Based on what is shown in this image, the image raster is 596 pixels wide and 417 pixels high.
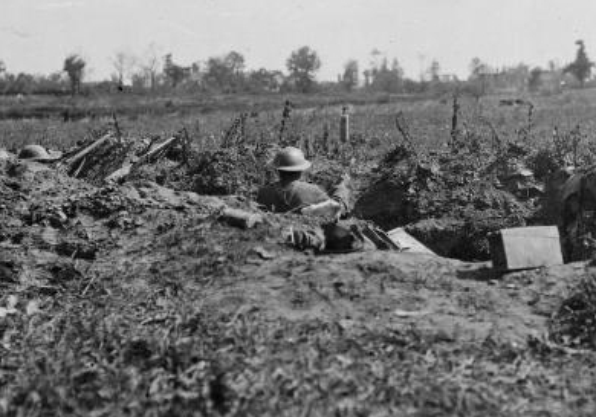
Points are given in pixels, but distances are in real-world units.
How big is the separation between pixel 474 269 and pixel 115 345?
2957 millimetres

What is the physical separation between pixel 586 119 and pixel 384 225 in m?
14.5

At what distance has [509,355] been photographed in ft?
13.3

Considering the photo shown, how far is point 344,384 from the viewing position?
3.62 meters

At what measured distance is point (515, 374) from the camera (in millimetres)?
3801

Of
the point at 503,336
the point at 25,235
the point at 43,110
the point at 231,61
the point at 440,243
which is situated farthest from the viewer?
the point at 231,61

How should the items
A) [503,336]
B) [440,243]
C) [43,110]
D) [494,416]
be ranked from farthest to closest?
[43,110], [440,243], [503,336], [494,416]

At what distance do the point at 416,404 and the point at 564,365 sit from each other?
105 centimetres

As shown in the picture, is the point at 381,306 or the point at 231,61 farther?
the point at 231,61

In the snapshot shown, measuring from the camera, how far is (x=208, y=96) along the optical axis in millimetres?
47133

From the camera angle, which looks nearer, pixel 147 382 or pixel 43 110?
pixel 147 382

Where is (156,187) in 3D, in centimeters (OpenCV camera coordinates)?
(-188, -29, 949)

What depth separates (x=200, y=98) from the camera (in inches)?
1784

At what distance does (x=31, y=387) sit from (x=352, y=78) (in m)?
70.6

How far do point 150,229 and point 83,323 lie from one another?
2464mm

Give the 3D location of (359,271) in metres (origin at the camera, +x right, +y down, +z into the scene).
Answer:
(0.48, 0.49, 5.47)

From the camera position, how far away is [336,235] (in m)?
6.33

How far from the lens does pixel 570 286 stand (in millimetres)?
5045

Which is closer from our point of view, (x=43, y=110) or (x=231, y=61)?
(x=43, y=110)

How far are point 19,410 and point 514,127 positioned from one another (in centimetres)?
1886

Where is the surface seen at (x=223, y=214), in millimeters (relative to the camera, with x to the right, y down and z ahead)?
(-706, 55, 6790)

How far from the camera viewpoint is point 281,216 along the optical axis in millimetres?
6979

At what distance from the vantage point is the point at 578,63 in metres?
53.7
